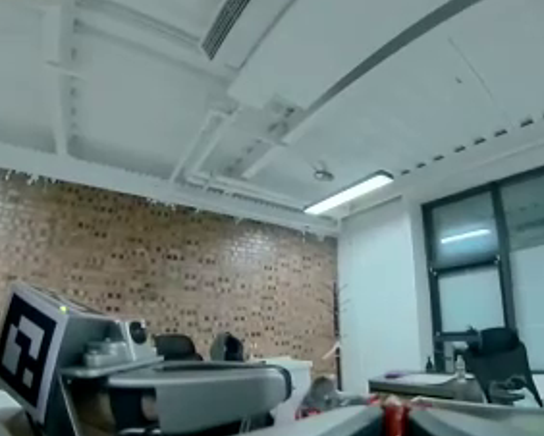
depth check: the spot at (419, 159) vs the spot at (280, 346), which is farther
the spot at (280, 346)
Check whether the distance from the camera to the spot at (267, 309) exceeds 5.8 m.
no
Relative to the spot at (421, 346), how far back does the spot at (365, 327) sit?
0.77 m
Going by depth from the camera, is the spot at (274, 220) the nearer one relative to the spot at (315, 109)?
no
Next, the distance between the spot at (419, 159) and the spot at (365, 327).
2.27 m
